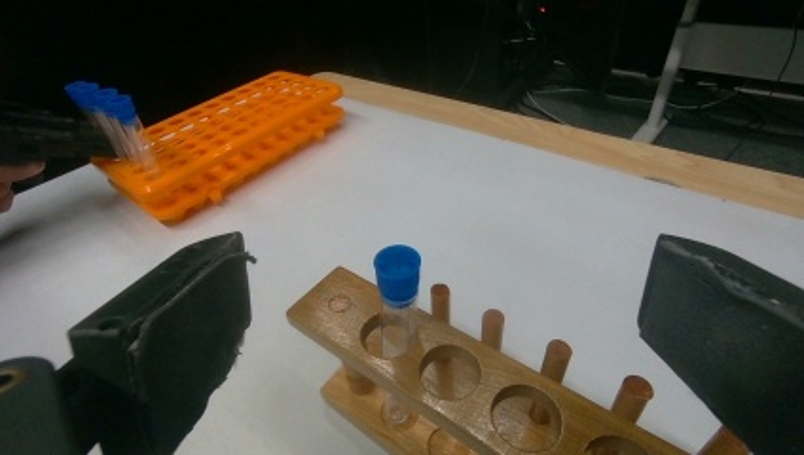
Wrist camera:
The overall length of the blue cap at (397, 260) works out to two centimetres.
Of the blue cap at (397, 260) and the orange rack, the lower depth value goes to the blue cap.
